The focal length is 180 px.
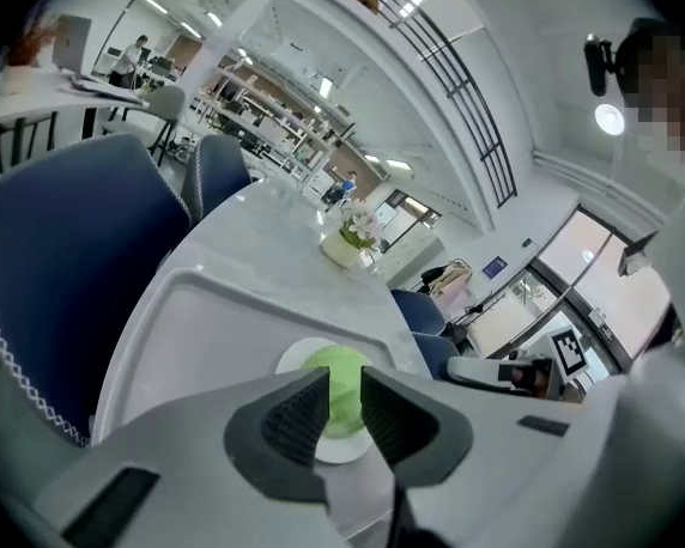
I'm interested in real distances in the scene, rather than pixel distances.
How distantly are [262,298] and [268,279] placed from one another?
0.272ft

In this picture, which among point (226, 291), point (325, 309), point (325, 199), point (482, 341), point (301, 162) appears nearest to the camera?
point (226, 291)

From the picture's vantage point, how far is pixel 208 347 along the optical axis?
154 millimetres

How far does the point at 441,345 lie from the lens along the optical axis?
1.937 ft

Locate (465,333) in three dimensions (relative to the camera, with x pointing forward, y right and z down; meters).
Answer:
(2.868, 2.268, 1.080)

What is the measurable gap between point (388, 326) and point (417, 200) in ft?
19.75

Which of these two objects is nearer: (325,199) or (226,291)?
(226,291)

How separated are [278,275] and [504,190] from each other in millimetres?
5015

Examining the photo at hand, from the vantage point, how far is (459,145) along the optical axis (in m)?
2.23

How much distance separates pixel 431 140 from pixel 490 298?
9.730 ft

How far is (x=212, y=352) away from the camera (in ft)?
0.51

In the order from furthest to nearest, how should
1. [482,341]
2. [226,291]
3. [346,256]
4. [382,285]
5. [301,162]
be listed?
[482,341] → [301,162] → [382,285] → [346,256] → [226,291]

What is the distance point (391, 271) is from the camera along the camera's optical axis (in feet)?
14.64

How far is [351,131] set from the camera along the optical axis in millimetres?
2032

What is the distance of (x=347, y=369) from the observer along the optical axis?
18.0cm

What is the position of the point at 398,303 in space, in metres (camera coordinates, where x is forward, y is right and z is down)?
(1.037, 0.330, 0.173)

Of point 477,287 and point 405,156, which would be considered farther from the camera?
point 405,156

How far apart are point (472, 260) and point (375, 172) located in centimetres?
442.1

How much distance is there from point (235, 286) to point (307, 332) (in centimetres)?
12.8

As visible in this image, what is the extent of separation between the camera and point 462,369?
0.16 m

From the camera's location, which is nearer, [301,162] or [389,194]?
[301,162]

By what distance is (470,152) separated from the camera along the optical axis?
7.413 feet

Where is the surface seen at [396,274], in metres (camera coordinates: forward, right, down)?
(4.280, 1.317, 0.009)
